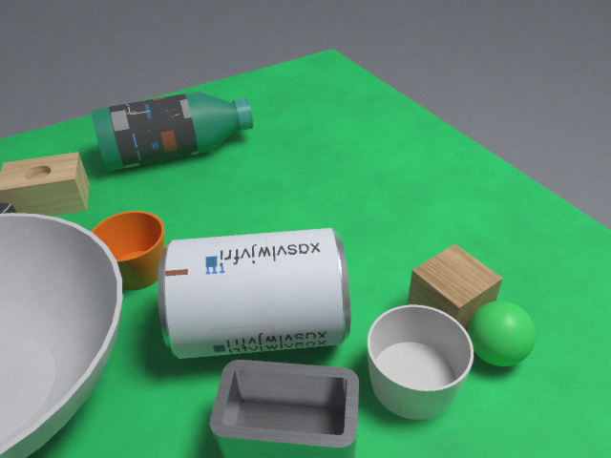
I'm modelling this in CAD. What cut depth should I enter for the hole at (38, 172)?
7 millimetres

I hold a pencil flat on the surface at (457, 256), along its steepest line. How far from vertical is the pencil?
90°

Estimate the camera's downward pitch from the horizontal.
42°

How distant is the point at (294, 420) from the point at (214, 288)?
89 millimetres

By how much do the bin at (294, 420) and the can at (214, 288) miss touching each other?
15 millimetres

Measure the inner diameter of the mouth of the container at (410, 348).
57 millimetres

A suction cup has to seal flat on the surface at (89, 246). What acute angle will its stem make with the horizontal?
17°

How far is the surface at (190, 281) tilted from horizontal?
28°

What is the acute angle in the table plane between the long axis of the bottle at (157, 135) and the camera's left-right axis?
18°

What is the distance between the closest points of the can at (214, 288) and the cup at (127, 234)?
20 millimetres

